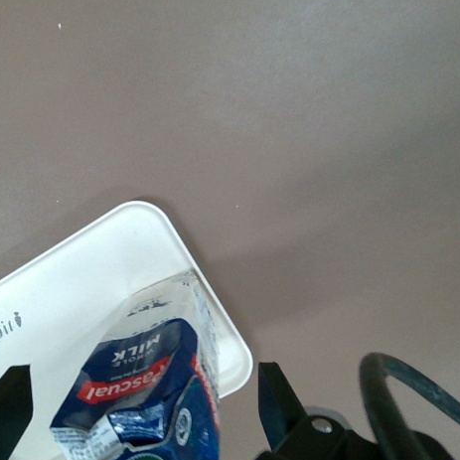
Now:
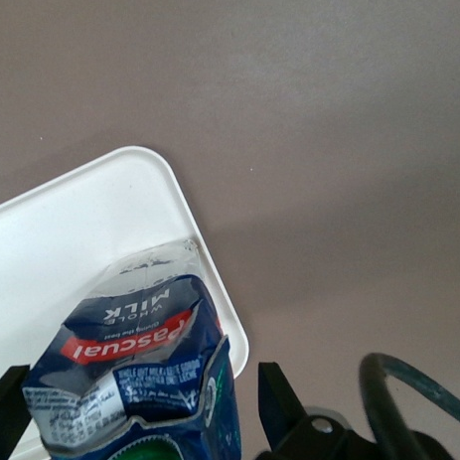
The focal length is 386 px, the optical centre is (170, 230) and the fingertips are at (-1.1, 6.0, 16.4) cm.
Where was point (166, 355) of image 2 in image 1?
[142, 401]
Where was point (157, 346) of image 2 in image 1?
[143, 387]
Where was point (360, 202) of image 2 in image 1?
[342, 224]
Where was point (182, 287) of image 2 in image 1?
[168, 333]
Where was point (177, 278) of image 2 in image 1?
[167, 323]
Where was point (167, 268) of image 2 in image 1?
[162, 311]
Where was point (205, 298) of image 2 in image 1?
[183, 344]
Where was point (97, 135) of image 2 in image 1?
[103, 193]
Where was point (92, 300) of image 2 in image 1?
[105, 343]
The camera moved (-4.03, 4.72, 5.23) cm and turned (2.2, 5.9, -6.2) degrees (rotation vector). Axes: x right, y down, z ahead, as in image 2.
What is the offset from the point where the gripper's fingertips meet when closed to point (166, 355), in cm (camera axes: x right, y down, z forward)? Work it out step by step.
Match in image 1: (142, 401)
Lens distortion: small
Corrected for the turn = (142, 401) rotated by (-2.2, -5.9, 6.2) degrees = (81, 415)
Shift in x = 81 - 166 = -85 px
Pixels from centre = 81 - 170 = -89 px
Depth = (focal length * move right - pixels from centre * move ahead) / shift = (386 * (-4.03) - (-89) * 5.23) / (-85) = (-1555.58 - (-465.47)) / (-85) = -1090.11 / (-85) = 12.8 cm
Right of the camera = (x - centre x) * depth / focal length = (166 - 170) * 12.8 / 386 = -0.1 cm
Down from the camera = (y - centre y) * depth / focal length = (355 - 230) * 12.8 / 386 = 4.1 cm
Offset = (right, down, depth) - fingertips = (-0.1, 4.1, 12.8) - (-1.1, 6.0, 16.4) = (1.0, -1.9, -3.6) cm
Is that point where the fingertips would close? no
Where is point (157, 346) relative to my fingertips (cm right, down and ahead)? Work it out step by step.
Match in image 1: (143, 387)
Lens distortion: small
Corrected for the turn = (143, 387) rotated by (-2.2, -5.9, 6.2) degrees = (84, 401)
Shift in x = 84 - 157 = -73 px
Pixels from centre = 84 - 170 = -86 px
Depth = (focal length * move right - pixels from centre * move ahead) / shift = (386 * (-4.03) - (-86) * 5.23) / (-73) = (-1555.58 - (-449.78)) / (-73) = -1105.8 / (-73) = 15.1 cm
Right of the camera = (x - centre x) * depth / focal length = (157 - 170) * 15.1 / 386 = -0.5 cm
Down from the camera = (y - centre y) * depth / focal length = (346 - 230) * 15.1 / 386 = 4.5 cm
Offset = (right, down, depth) - fingertips = (-0.5, 4.5, 15.1) - (-1.1, 6.0, 16.4) = (0.6, -1.5, -1.3) cm
Is that point where the fingertips would close? maybe
